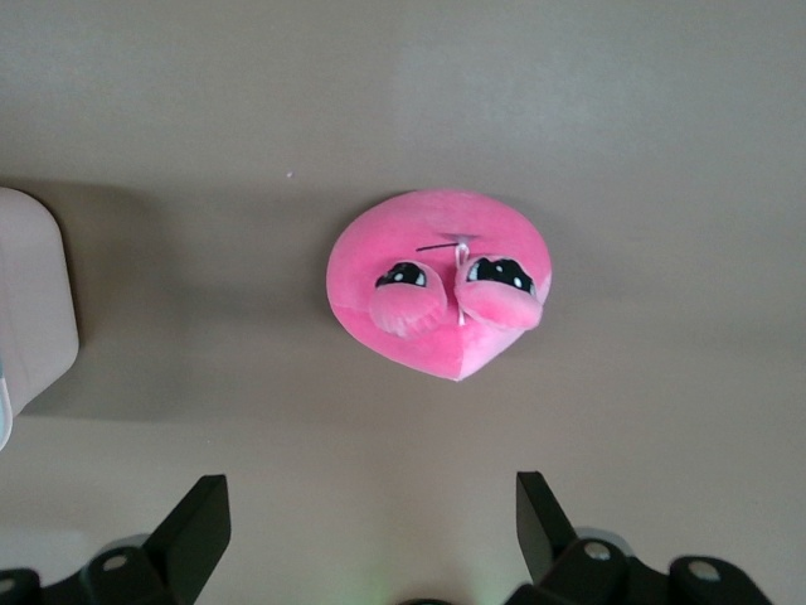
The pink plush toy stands 19.3 centimetres high.
